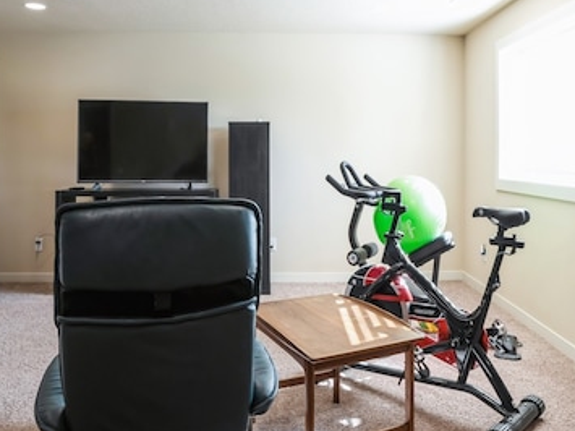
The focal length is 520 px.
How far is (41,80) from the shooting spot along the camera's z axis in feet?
16.1

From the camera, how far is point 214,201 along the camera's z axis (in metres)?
1.30

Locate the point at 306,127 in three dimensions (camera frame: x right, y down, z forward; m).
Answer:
(0.19, -0.86, 5.00)

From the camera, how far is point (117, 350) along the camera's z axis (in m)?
1.25

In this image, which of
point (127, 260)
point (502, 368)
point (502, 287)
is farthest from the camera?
point (502, 287)

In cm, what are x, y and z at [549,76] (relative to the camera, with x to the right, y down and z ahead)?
(181, -96, 353)

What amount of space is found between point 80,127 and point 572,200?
3.91 metres

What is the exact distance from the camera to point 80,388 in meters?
1.26

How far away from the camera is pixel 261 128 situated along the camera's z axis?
4604 mm

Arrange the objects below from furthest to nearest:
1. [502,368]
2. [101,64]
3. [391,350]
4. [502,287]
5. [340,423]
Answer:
[101,64]
[502,287]
[502,368]
[340,423]
[391,350]

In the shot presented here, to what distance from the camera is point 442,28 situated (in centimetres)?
470

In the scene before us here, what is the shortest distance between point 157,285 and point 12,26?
4.49 m

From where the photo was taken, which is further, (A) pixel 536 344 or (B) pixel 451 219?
(B) pixel 451 219

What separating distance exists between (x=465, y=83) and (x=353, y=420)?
372cm

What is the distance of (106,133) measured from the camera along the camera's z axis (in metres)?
4.62

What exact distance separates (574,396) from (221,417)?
206cm

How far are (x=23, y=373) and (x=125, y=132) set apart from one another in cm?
239

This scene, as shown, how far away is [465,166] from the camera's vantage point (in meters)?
5.02

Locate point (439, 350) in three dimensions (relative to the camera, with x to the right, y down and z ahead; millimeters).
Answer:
(723, 639, 2463)

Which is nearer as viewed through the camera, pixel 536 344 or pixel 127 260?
pixel 127 260

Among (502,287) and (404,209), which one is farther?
(502,287)

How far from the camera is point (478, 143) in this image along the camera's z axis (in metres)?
4.70

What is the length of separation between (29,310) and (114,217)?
341 cm
